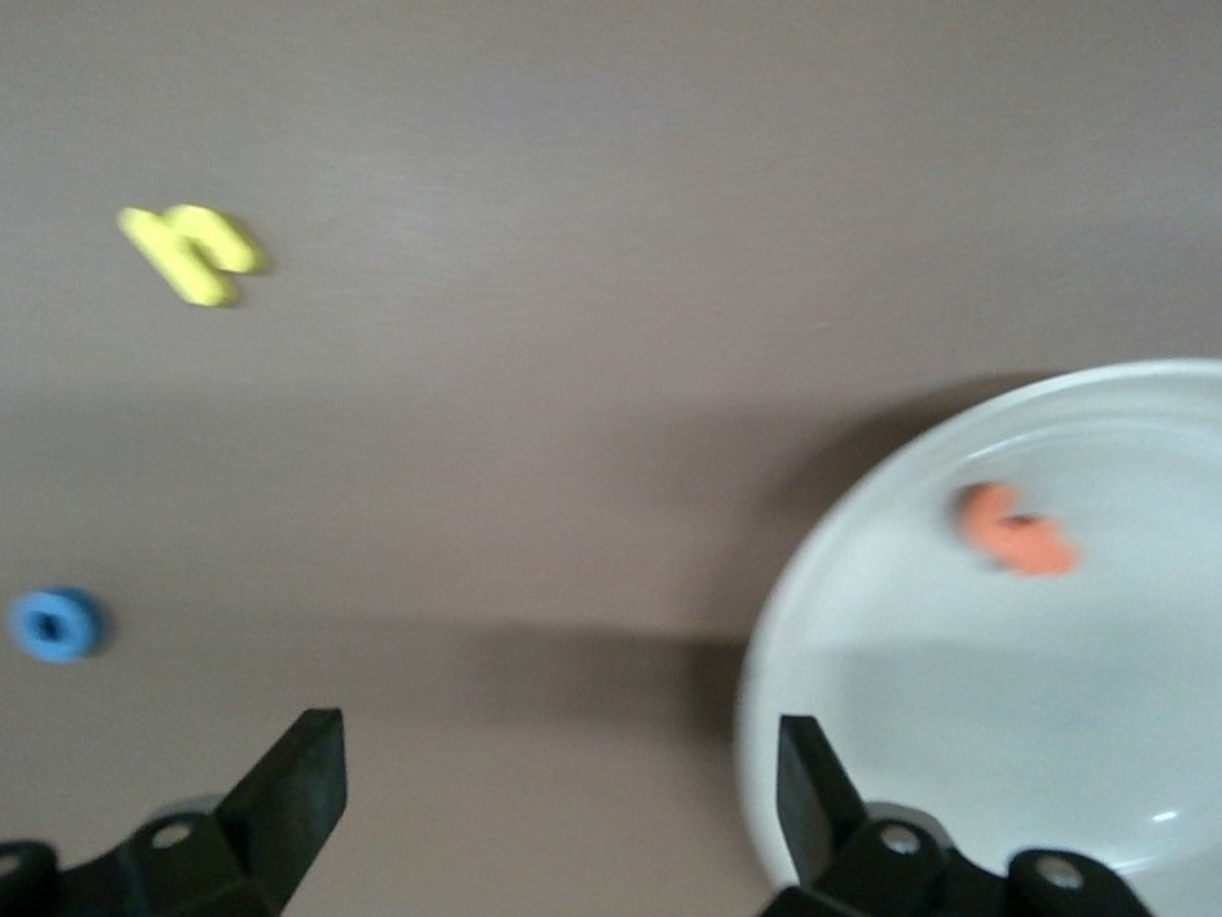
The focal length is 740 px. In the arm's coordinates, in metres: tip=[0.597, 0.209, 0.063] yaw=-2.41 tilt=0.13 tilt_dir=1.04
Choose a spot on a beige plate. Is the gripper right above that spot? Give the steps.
Beige plate: pixel (1146, 765)
Going straight down, the gripper lands at: (605, 621)
Offset right in the image ≈ 0.159 m
Offset up in the image ≈ -0.039 m
Image right, in the arm's axes = (cos(yaw), sin(yaw)) = (cos(-2.41), sin(-2.41)) = (-0.744, -0.668)
Image up, in the arm's axes = (-sin(yaw), cos(yaw)) = (0.668, -0.744)
Move = offset right × image right + offset up × image up = 0.159 × (-0.744, -0.668) + (-0.039) × (0.668, -0.744) = (-0.144, -0.077) m
Goal = tip + move = (0.597, 0.209) + (-0.144, -0.077) = (0.453, 0.132) m
Distance to move = √((-0.144)² + (-0.077)²) = 0.163 m
Lined up (within 0.02 m)? 0.163 ≥ 0.02, so no
